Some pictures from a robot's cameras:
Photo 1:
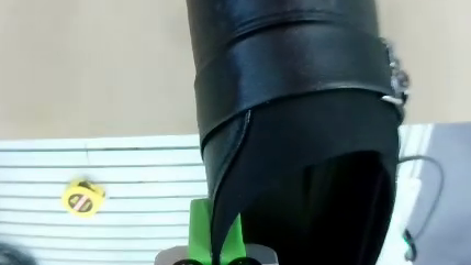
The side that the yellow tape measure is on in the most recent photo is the left.
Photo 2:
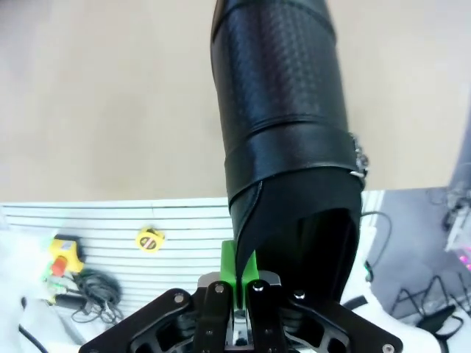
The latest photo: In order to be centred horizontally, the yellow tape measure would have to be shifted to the right.
